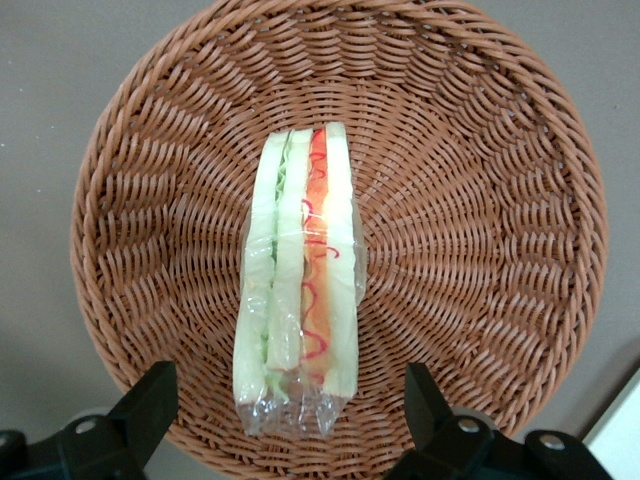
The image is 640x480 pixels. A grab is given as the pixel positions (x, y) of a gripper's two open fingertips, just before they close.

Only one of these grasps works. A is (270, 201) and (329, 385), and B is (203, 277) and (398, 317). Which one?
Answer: B

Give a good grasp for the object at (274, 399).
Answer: [[223, 301], [382, 286]]

